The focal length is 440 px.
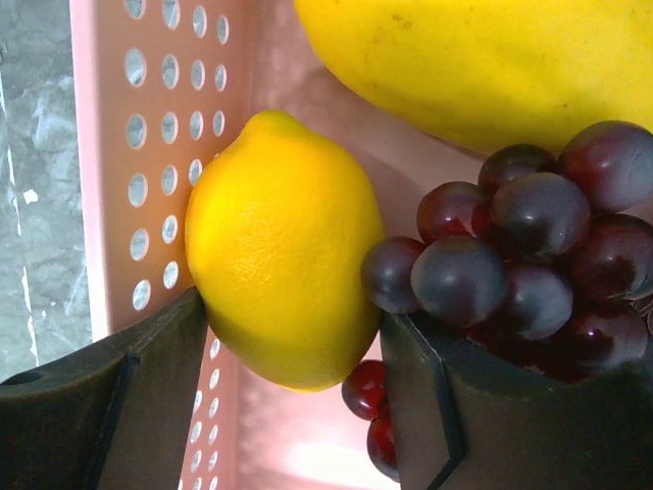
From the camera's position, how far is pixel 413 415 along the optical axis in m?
0.102

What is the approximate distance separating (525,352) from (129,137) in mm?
110

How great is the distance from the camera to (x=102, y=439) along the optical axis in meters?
0.073

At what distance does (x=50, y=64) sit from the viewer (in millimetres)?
177

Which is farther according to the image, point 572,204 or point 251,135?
point 251,135

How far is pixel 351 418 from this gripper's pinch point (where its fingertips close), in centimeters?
8.6

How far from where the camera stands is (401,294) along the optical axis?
0.112 metres

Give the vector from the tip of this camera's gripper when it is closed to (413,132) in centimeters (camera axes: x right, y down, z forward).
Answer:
(4.2, -5.9, 1.3)

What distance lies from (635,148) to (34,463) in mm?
124

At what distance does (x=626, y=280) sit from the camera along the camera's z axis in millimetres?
101

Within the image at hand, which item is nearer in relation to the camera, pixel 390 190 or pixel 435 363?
pixel 435 363

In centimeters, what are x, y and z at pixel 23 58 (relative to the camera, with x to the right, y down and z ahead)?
(-12.6, -7.8, 17.8)

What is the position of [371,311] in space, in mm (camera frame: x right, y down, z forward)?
(13, 20, 133)

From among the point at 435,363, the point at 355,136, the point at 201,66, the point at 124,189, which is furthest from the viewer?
the point at 355,136

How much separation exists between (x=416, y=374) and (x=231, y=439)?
0.483ft

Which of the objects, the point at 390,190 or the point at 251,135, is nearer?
the point at 251,135

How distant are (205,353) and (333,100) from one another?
10.7 cm

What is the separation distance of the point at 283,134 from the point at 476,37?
0.056 metres

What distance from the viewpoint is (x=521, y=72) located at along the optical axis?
10.5cm

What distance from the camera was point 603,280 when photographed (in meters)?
0.102

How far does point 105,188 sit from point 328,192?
0.182ft

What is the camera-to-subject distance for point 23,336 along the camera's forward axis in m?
0.225

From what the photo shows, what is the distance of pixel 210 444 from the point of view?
7.40 inches

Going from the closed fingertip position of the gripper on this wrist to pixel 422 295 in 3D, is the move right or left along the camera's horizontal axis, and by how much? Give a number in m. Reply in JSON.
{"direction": "right", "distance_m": 0.032}

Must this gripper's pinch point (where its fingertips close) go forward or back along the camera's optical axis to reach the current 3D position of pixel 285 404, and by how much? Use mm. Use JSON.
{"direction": "forward", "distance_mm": 59}

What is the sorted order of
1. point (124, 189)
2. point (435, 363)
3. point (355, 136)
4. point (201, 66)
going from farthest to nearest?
1. point (355, 136)
2. point (201, 66)
3. point (124, 189)
4. point (435, 363)

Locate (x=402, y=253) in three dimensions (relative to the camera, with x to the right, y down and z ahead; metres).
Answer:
(0.019, 0.002, 0.113)
